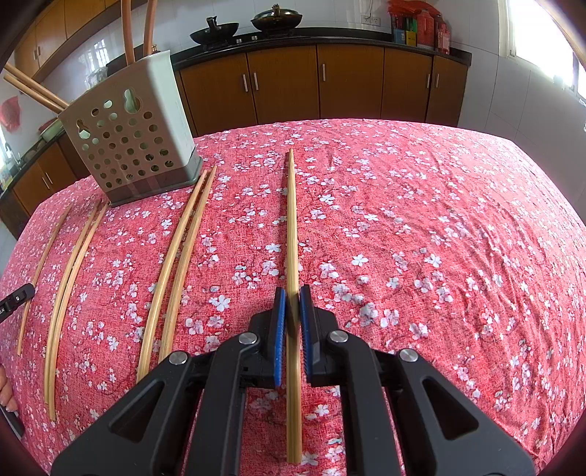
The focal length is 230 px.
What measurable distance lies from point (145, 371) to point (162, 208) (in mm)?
158

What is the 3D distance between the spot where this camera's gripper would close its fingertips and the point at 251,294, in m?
0.028

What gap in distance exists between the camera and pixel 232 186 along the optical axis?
21.2 cm

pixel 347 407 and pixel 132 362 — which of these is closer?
pixel 347 407

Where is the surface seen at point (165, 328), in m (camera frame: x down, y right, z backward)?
(0.056, -0.079, -0.116)

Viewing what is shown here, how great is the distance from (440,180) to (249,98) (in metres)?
1.235

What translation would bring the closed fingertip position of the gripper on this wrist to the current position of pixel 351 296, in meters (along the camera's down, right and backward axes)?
(-0.001, 0.035, -0.001)

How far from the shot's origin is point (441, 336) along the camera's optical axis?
105mm

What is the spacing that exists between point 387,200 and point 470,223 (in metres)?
0.085

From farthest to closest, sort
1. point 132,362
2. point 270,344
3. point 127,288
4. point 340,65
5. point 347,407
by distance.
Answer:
point 340,65
point 127,288
point 132,362
point 270,344
point 347,407

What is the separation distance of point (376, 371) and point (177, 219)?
0.638 feet

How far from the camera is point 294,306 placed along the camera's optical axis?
0.398ft

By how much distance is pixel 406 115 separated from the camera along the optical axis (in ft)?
4.161

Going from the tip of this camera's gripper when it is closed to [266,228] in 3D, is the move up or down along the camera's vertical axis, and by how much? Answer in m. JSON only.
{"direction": "up", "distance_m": 0.044}

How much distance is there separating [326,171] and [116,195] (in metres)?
0.249

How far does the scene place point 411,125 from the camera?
30.3 cm

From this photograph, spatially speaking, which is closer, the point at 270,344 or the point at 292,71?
the point at 270,344

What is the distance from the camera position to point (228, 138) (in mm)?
287

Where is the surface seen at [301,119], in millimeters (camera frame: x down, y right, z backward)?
(-729, 57, -1258)

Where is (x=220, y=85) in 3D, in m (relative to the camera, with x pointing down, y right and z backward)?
(-0.853, -0.403, -1.009)

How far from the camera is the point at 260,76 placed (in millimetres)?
1013

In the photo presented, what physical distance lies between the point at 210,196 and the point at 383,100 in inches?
57.50

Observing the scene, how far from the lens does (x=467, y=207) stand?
0.569 ft

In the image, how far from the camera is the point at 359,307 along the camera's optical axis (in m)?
0.125

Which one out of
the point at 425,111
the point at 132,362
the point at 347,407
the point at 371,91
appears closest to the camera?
the point at 347,407

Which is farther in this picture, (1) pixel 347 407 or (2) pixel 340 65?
(2) pixel 340 65

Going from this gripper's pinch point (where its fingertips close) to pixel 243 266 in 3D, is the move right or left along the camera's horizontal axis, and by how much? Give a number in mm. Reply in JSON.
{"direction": "left", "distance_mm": 34}
